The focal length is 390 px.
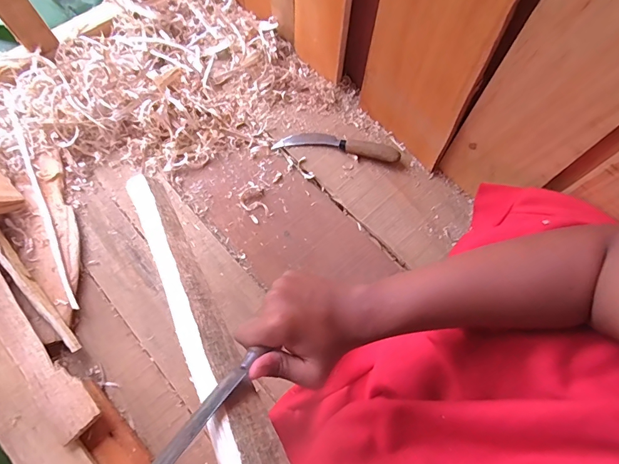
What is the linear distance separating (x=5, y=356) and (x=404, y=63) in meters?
0.64

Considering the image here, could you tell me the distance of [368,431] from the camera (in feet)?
1.38

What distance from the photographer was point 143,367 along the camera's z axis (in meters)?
0.54

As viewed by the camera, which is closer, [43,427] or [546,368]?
[546,368]

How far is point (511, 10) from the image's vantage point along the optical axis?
376mm

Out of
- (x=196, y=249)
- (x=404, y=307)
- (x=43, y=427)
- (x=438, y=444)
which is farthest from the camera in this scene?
(x=196, y=249)

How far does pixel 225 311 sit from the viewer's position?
1.835 feet

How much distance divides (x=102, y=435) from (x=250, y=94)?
1.835 ft

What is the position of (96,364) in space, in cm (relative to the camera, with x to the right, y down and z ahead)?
(-29.8, 18.4, 53.7)

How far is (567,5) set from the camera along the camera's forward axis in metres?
0.34

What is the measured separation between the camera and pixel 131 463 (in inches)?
18.07

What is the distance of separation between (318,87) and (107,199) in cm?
40.5

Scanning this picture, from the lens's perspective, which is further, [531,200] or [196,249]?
[196,249]

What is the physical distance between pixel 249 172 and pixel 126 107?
0.23 m

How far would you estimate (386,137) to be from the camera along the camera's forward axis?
65.8 cm

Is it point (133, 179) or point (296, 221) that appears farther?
point (296, 221)

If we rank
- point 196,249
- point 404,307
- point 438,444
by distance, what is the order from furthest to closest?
point 196,249, point 438,444, point 404,307

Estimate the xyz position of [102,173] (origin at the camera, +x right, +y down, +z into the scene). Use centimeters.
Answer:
(-34.4, -9.7, 64.0)

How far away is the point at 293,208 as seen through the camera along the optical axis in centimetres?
61.9

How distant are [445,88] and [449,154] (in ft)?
0.38

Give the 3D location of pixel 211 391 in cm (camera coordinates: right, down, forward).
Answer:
(-7.8, 12.7, 30.7)

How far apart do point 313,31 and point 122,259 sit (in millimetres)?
477

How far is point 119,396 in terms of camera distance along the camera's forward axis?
1.707ft
